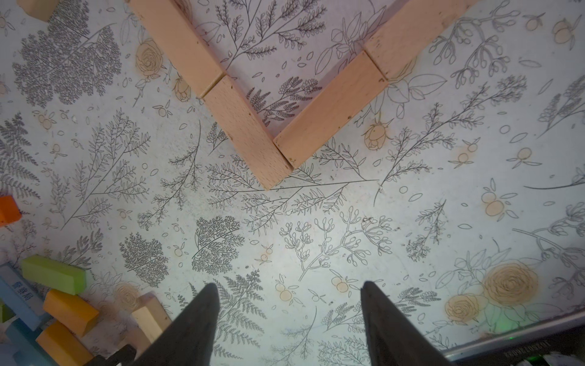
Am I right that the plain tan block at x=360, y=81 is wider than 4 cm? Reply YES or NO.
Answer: NO.
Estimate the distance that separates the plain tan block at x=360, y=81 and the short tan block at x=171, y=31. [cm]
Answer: Straight line: 15.4 cm.
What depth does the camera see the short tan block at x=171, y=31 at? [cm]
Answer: Estimated at 16.4 cm.
